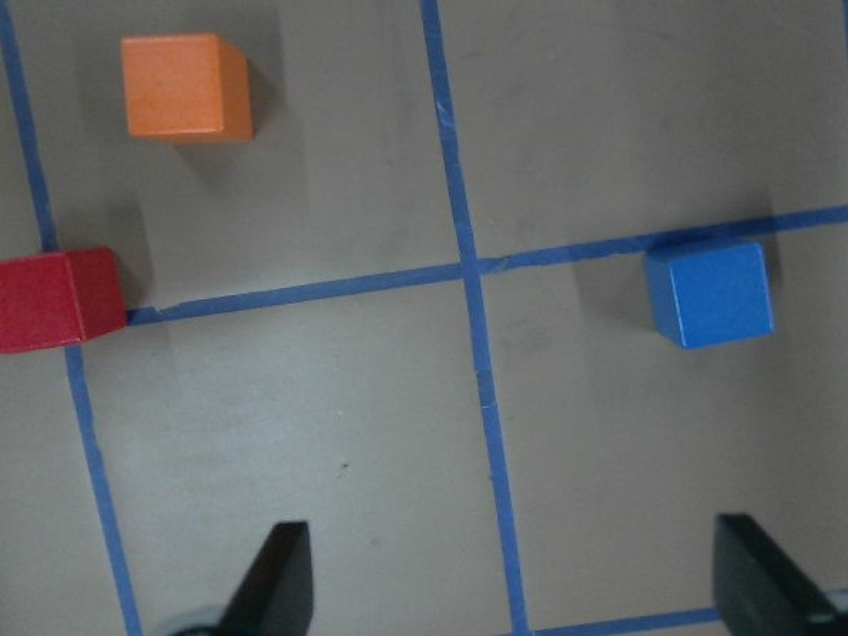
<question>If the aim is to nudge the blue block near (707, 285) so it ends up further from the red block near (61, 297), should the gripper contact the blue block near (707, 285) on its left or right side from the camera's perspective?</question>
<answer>left</answer>
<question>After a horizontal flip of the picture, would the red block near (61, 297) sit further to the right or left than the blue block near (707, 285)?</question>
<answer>right</answer>
